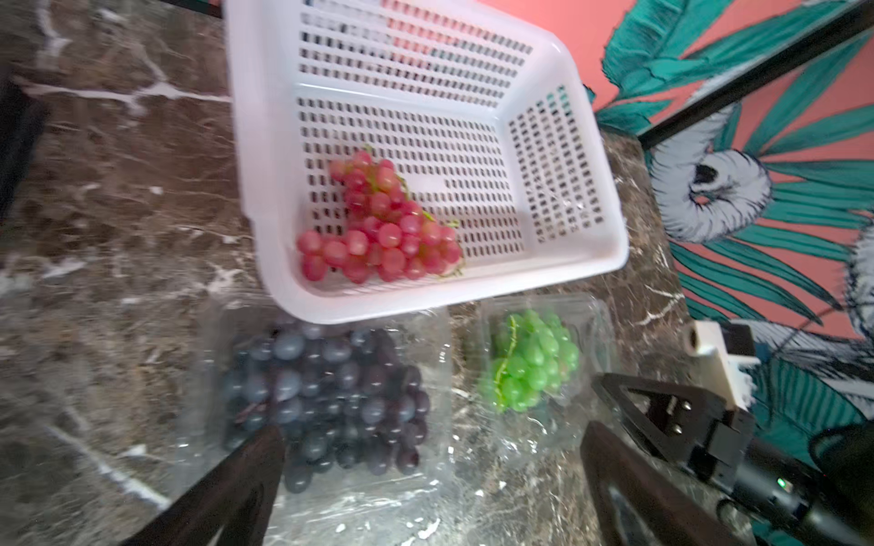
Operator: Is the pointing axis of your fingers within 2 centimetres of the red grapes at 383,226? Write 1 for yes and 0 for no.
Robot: 0
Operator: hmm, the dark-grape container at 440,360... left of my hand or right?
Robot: To bring the tool in line with the dark-grape container at 440,360, nudge it right.
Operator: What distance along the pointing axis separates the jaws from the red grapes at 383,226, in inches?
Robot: Only counting the approach direction, the red grapes at 383,226 is forward of the fingertip plane by 6.6 inches.
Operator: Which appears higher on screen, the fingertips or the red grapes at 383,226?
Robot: The red grapes at 383,226 is higher in the picture.
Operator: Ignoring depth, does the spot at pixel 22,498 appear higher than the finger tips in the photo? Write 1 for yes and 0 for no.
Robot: 0.
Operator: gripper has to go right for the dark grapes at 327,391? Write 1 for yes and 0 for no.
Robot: 0
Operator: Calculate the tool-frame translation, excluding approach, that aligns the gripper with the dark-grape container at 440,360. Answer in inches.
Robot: In gripper coordinates, pointing the fingers straight at the dark-grape container at 440,360 calls for a shift of 0.5 inches to the right and 5.3 inches down.
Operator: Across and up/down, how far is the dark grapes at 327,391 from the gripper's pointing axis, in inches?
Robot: The sideways and vertical offset from the gripper's axis to the dark grapes at 327,391 is 2.6 inches to the left and 2.8 inches down.
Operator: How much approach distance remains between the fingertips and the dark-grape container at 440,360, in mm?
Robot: Along the gripper's pointing direction, the dark-grape container at 440,360 lies ahead of the fingertips by 176 millimetres.
